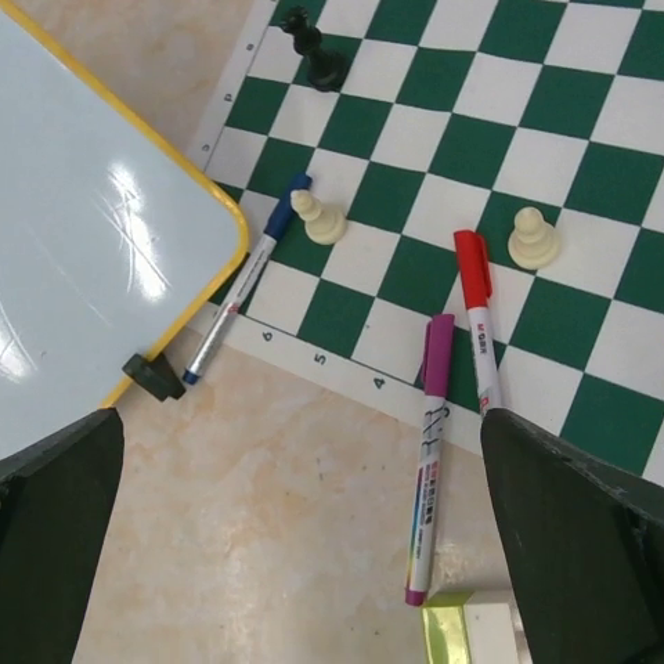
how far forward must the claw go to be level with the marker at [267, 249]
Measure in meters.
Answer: The approach-axis offset between the TCP and the marker at [267, 249] is 0.185 meters.
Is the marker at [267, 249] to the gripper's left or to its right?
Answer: From the hand's current position, the marker at [267, 249] is to the left.
